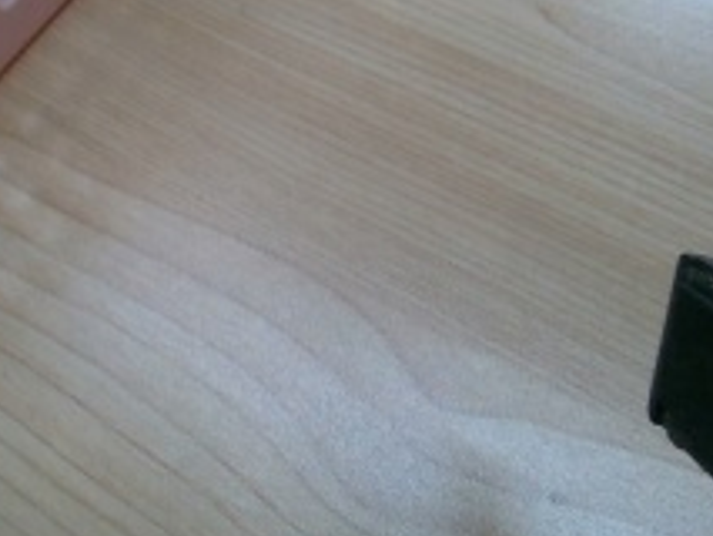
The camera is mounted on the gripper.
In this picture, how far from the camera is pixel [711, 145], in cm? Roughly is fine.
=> Roughly 19 cm.
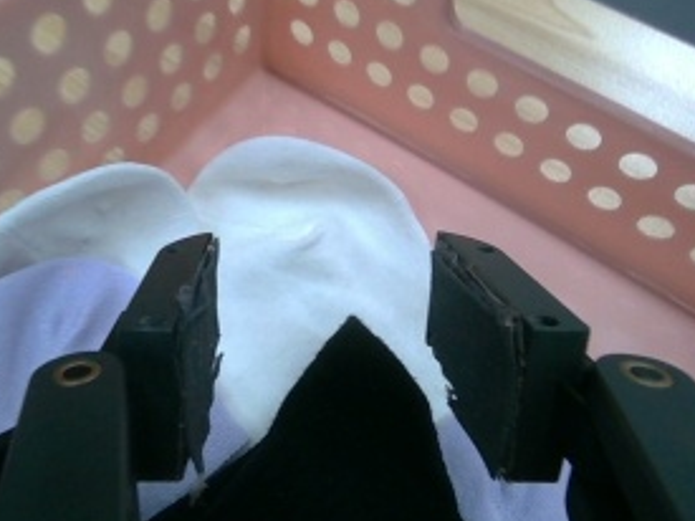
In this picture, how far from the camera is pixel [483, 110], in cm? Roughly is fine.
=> Roughly 16 cm.
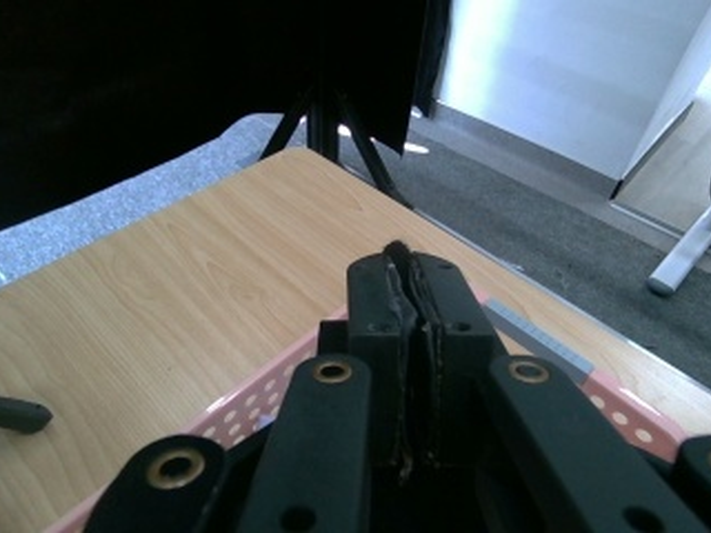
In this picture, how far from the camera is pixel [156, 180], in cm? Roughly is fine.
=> Roughly 155 cm.
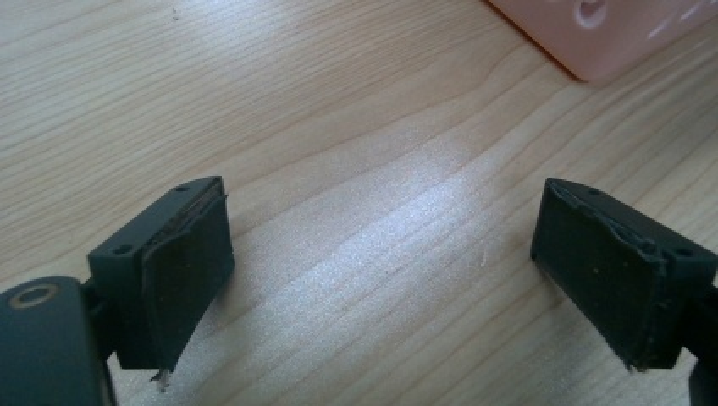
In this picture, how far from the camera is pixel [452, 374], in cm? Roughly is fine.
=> Roughly 9 cm.
